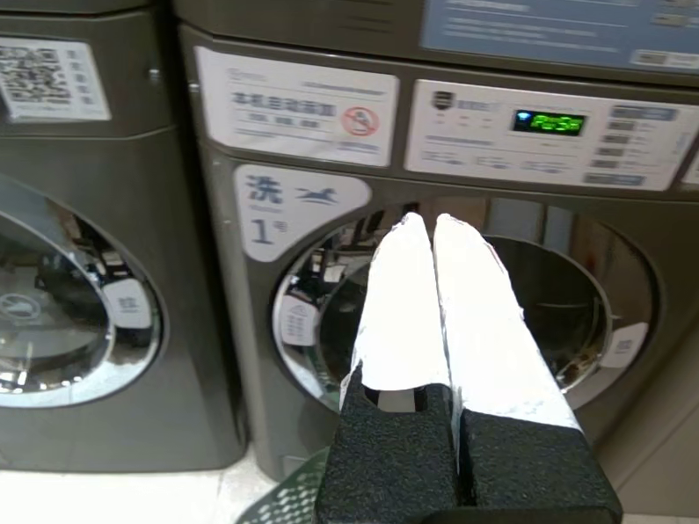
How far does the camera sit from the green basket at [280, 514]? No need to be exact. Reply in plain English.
From the viewpoint of this photo, the green basket at [280, 514] is 961 millimetres away.

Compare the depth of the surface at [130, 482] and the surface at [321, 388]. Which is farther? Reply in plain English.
Of the surface at [130, 482] and the surface at [321, 388], the more distant from the viewpoint is the surface at [130, 482].

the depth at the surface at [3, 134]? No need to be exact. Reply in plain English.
Looking through the camera, the surface at [3, 134] is about 617 millimetres away.

